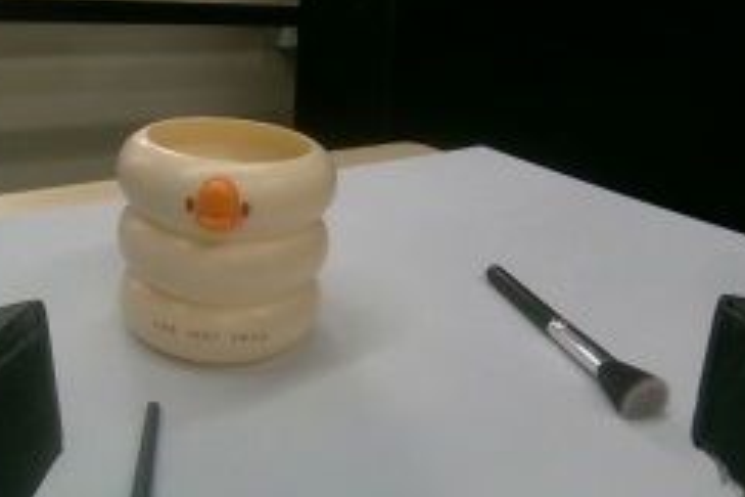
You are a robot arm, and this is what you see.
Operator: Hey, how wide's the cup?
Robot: 96 millimetres
